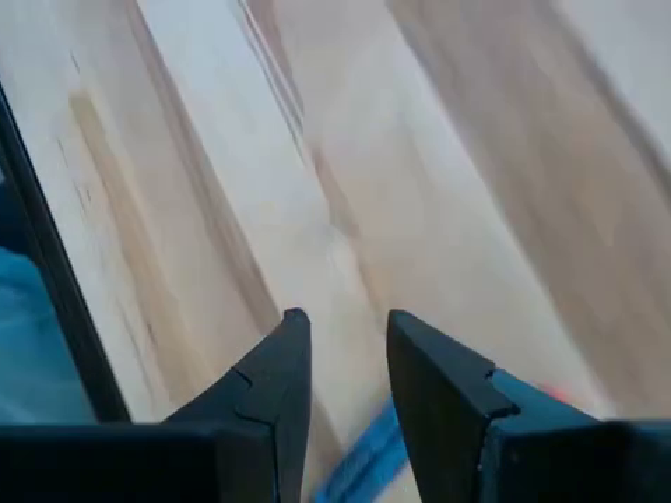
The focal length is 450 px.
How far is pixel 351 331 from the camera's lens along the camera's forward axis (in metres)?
0.167

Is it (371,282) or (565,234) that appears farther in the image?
(371,282)

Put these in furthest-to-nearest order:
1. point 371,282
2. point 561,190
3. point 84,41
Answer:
point 84,41
point 371,282
point 561,190

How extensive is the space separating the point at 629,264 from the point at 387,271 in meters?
0.072

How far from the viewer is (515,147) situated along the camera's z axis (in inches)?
5.70

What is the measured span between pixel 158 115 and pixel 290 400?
0.543 feet

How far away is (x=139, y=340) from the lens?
203 millimetres

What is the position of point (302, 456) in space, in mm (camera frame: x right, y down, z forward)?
(-6, 40, 87)

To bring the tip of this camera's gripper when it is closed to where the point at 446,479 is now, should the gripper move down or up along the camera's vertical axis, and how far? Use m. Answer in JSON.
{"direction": "down", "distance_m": 0.018}

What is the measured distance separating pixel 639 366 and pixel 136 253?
7.62 inches

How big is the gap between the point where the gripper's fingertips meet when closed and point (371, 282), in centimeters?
5.5

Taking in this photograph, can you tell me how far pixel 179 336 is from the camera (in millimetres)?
195

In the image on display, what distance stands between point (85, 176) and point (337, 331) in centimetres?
14.3

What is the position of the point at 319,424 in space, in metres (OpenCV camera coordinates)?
(-0.006, 0.066, 0.173)

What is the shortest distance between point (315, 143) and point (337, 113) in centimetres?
1.3

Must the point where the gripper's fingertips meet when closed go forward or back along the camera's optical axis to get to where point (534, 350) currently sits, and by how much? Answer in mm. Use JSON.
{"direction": "forward", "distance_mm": 36}

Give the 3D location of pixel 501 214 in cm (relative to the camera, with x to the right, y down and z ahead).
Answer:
(5.2, -1.2, 14.7)

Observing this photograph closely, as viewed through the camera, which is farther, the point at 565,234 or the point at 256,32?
the point at 256,32

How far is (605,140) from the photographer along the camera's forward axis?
136 millimetres

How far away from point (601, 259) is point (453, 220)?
0.044m

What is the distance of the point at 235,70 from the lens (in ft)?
0.586

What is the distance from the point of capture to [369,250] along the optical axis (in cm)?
16.3

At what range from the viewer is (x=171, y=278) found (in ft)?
0.639

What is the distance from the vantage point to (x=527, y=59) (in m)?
0.142

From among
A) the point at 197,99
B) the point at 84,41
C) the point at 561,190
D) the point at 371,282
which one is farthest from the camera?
the point at 84,41

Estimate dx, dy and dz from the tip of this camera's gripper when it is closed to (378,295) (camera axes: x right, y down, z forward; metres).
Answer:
(0.010, -0.003, 0.053)

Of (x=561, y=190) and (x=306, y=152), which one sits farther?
(x=306, y=152)
